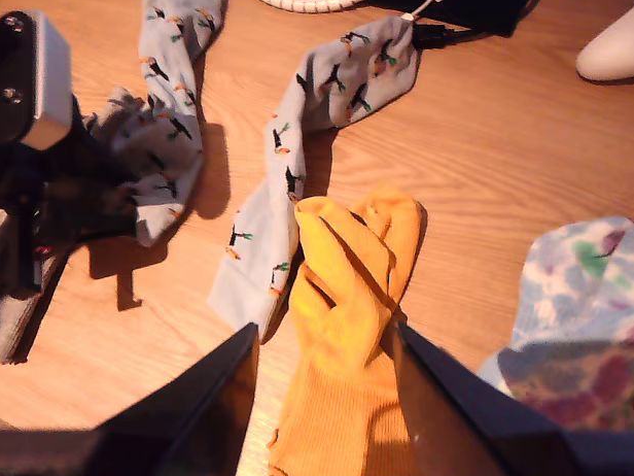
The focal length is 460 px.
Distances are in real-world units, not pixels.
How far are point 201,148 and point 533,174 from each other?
266 millimetres

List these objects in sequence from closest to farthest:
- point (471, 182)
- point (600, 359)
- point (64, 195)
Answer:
1. point (600, 359)
2. point (64, 195)
3. point (471, 182)

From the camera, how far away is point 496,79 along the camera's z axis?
0.39 meters

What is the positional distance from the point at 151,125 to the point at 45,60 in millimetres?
149

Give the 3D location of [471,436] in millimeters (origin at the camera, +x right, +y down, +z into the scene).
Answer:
(27, 34, 81)

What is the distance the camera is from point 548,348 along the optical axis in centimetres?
27.2

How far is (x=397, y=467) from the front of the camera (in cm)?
26.5

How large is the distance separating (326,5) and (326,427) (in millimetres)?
361

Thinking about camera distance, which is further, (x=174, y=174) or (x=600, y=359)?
(x=174, y=174)

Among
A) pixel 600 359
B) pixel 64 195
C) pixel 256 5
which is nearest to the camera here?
pixel 600 359

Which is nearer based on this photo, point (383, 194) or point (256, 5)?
point (383, 194)

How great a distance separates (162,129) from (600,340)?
13.38 inches

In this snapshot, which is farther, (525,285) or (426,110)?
(426,110)

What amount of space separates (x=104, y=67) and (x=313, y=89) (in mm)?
237

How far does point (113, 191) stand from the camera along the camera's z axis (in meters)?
0.34

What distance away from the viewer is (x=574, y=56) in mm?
382

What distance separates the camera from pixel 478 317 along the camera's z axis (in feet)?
1.03

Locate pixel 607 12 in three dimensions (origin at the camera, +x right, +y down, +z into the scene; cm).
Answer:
(24.7, -19.1, 39.4)

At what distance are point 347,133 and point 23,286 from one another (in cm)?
25.4

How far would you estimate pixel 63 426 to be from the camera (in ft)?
1.07

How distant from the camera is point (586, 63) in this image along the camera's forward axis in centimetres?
35.9

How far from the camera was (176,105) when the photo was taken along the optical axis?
0.39 metres

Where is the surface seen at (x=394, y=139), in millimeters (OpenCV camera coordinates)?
(63, -80, 378)
